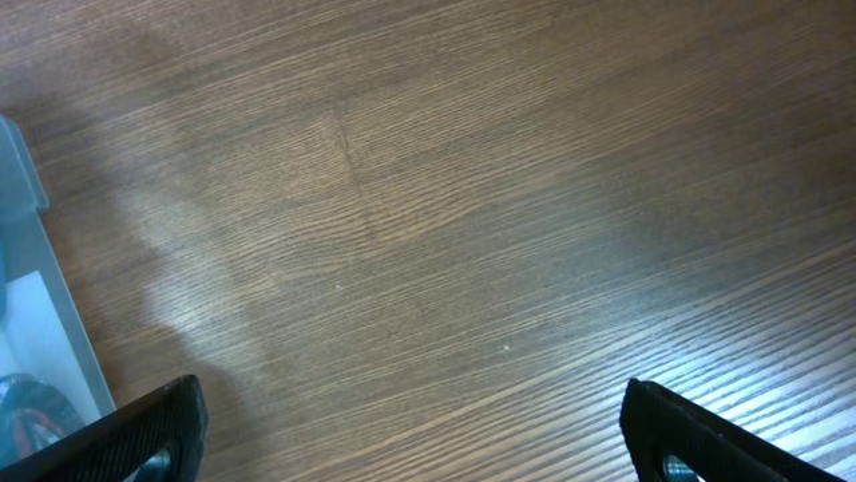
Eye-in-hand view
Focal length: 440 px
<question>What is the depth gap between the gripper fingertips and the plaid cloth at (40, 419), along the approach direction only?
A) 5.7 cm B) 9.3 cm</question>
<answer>B</answer>
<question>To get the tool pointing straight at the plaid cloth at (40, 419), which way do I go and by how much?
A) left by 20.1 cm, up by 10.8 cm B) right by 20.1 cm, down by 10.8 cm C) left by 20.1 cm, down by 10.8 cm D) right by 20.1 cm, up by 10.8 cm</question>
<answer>C</answer>
